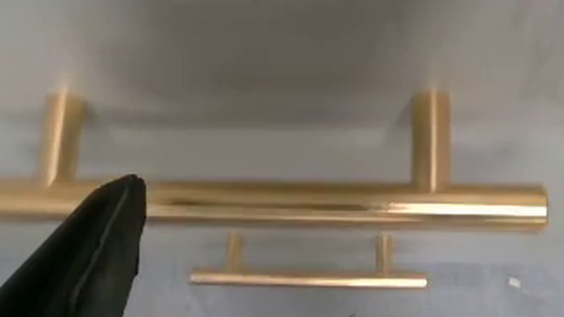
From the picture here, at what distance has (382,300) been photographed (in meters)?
0.517

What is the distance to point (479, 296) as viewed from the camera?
505 mm

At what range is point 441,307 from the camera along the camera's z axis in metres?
0.508

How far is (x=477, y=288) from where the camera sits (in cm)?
50.7

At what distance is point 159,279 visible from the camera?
555mm
